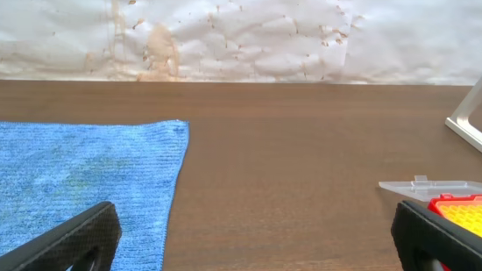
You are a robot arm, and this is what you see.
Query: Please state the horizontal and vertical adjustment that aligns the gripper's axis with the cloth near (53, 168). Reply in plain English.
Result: In gripper coordinates, pointing the fingers straight at the cloth near (53, 168) calls for a shift of 0.252 meters left and 0.140 meters down.
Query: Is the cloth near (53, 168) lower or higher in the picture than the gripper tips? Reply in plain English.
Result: In the picture, the cloth near (53, 168) appears higher than the gripper tips.
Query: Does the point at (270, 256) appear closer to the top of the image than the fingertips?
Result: No.
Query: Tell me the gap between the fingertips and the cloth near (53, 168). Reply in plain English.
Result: The distance separating the cloth near (53, 168) from the fingertips is 0.346 meters.
